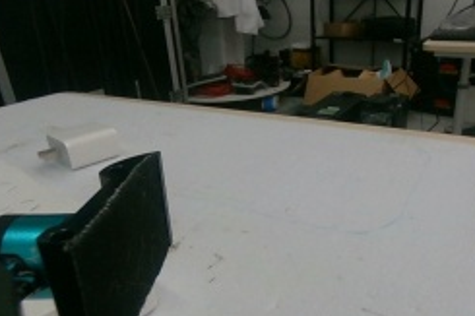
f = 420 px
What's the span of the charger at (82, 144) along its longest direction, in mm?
66
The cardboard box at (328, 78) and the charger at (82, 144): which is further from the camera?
cardboard box
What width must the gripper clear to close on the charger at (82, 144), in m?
0.038
